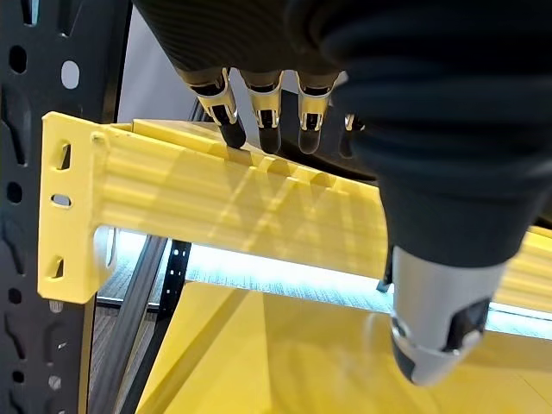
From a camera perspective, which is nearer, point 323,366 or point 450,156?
point 450,156

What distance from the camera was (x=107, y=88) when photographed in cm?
15.3

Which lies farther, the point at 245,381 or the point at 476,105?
the point at 245,381

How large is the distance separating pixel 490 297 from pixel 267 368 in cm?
39.7

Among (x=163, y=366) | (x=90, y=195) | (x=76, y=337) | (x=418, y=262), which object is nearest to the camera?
(x=418, y=262)

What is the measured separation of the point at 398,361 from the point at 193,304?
47.7cm

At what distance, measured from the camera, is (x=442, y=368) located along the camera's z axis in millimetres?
76

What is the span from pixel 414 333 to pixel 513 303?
160mm

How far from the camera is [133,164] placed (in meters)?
0.122

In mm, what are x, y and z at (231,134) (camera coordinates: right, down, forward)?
(-29, -51, 157)

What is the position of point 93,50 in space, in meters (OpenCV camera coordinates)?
(-0.102, -0.093, 0.146)

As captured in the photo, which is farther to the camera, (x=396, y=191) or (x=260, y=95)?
(x=260, y=95)

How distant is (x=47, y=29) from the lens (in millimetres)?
140

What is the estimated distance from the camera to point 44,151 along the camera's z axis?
0.113m

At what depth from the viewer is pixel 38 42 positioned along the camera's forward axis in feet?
0.464

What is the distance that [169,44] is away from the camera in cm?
7.9

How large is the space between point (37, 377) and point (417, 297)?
27.5 cm

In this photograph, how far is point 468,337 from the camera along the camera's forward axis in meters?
0.070

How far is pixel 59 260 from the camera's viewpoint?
0.127 m

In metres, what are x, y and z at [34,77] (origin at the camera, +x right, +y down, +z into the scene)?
(-0.135, -0.079, 0.146)

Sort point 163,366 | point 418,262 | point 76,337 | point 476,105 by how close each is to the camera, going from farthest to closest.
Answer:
point 163,366 > point 76,337 > point 418,262 > point 476,105

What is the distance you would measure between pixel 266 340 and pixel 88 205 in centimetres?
40.4
